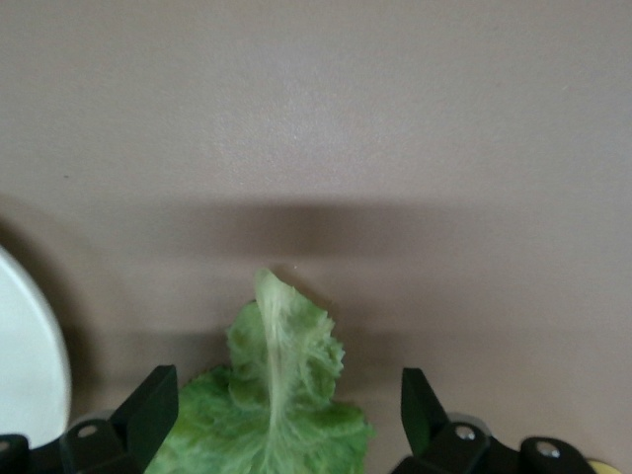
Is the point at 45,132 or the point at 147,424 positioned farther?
the point at 45,132

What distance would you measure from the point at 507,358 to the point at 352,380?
0.292 feet

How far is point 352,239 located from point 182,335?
0.356 feet

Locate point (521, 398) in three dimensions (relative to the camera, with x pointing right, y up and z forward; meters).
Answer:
(0.118, -0.093, 0.220)

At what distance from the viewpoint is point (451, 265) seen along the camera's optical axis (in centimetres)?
20.8

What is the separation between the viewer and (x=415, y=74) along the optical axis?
193mm

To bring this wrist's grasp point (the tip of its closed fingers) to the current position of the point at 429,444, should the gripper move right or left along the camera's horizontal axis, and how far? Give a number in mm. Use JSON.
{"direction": "right", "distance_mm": 40}

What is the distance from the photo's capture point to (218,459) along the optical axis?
0.200 m

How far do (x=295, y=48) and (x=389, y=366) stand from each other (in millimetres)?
178

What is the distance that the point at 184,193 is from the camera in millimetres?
200

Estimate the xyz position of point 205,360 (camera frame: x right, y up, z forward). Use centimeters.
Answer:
(-6.4, -6.9, 21.5)

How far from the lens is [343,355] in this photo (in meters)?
0.206

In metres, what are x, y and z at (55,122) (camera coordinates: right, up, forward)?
(-0.135, 0.059, 0.194)

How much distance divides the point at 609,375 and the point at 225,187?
0.794 feet

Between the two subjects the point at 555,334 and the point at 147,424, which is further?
the point at 555,334

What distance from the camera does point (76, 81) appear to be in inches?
7.54

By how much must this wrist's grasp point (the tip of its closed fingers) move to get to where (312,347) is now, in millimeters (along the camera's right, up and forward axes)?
(8, 3, 36)

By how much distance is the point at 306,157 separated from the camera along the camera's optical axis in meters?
0.198

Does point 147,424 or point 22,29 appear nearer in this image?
point 147,424

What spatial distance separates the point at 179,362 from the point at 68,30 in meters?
0.182

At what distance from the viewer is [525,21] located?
0.624 feet

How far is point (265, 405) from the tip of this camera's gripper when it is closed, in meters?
0.049

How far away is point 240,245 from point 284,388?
0.258ft

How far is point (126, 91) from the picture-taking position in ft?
0.632

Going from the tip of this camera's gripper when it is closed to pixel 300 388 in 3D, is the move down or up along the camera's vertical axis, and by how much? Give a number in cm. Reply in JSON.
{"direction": "down", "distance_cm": 1.9}
